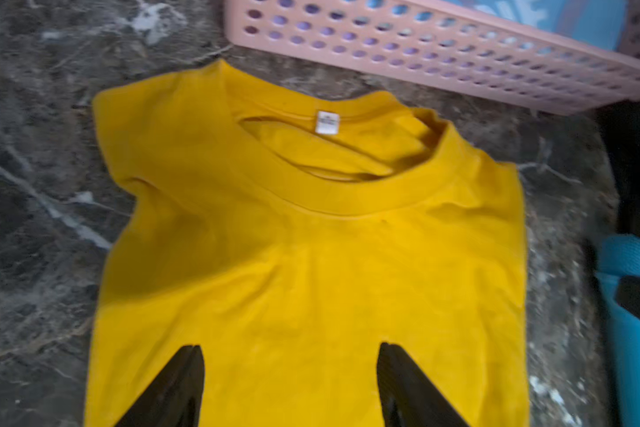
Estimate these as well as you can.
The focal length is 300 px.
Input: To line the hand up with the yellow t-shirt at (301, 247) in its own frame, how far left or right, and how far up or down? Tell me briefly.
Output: You'd move 0.7 cm to the right and 2.6 cm down.
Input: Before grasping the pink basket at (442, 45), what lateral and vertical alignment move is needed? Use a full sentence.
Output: The move is 9.6 cm to the right and 8.0 cm up.
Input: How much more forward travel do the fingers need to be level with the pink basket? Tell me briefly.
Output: 14.2 cm from the fingertips.
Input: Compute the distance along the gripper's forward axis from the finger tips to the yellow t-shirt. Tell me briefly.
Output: About 8.9 cm along the axis.
